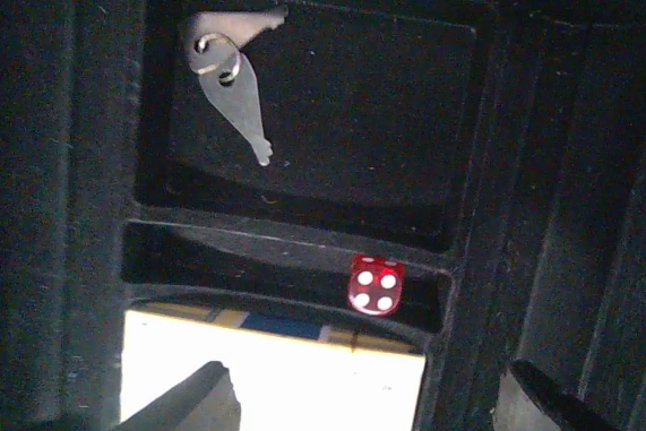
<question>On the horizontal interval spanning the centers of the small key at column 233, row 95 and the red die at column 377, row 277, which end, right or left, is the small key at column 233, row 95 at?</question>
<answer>Left.</answer>
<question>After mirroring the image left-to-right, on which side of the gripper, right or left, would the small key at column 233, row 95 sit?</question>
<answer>Right.</answer>
